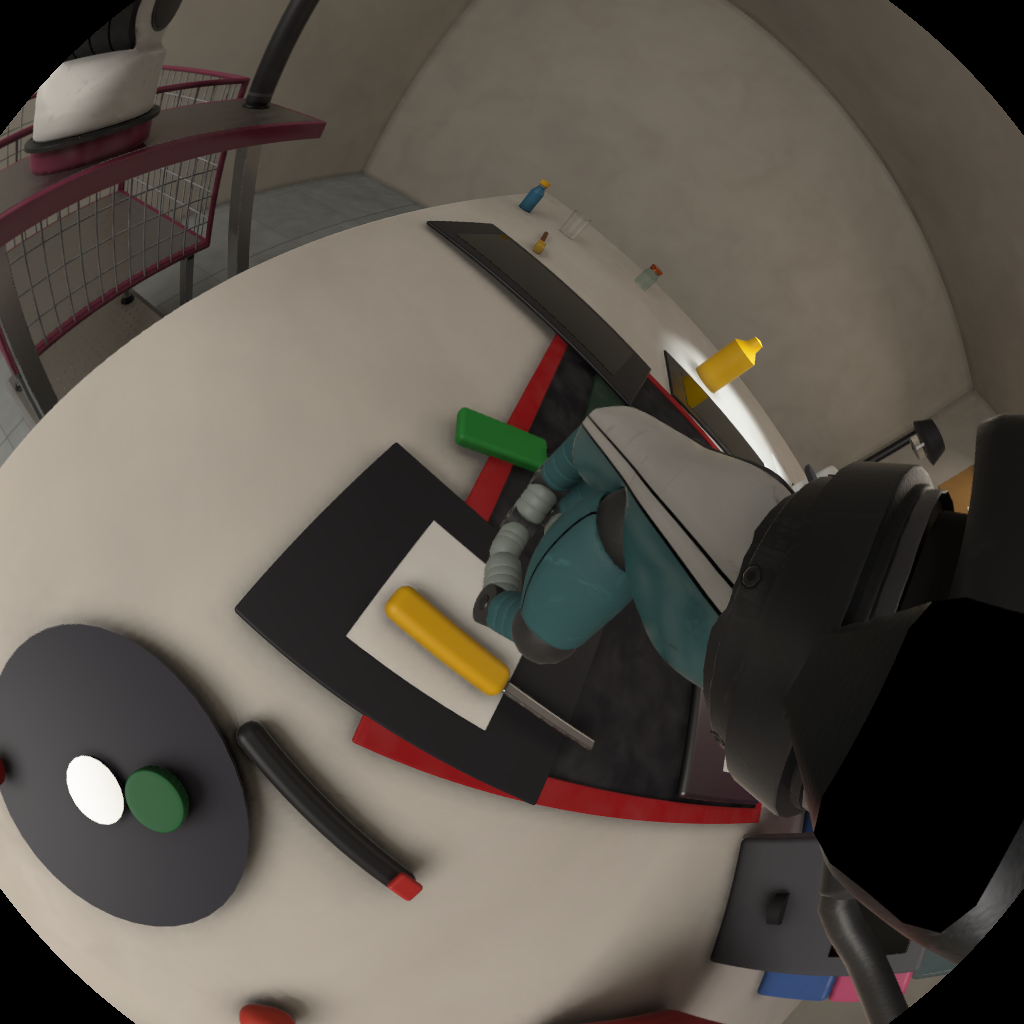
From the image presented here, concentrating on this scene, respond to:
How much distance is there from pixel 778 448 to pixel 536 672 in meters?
1.69

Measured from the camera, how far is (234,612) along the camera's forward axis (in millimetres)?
189

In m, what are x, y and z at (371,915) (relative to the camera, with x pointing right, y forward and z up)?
(-0.092, 0.137, -0.265)

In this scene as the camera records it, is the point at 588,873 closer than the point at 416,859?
No

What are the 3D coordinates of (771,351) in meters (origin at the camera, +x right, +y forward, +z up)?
(1.891, 2.175, 1.170)

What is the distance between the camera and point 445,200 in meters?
2.06

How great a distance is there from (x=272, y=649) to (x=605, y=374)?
543 mm

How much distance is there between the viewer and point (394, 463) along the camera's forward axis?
287 mm

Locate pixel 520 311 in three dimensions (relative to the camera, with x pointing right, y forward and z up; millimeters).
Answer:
(13, 534, 308)

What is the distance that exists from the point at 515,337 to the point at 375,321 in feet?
0.67

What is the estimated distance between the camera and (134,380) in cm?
18.5

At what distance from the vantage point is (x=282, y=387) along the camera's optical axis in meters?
0.27

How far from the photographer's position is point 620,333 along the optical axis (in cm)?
74.4

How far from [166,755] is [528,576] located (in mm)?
220

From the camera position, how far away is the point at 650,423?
10.6 cm

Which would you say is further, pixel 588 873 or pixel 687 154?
pixel 687 154

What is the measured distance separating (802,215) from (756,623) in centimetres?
292.9

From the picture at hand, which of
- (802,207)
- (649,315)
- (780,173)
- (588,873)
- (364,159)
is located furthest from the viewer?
(364,159)

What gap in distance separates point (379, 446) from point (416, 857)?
0.31 metres

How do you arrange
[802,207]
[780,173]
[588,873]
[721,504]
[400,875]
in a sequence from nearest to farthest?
[721,504] → [400,875] → [588,873] → [780,173] → [802,207]

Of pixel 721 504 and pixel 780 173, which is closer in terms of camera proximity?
pixel 721 504

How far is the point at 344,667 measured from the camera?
0.21m

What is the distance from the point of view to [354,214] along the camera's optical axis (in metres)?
1.65
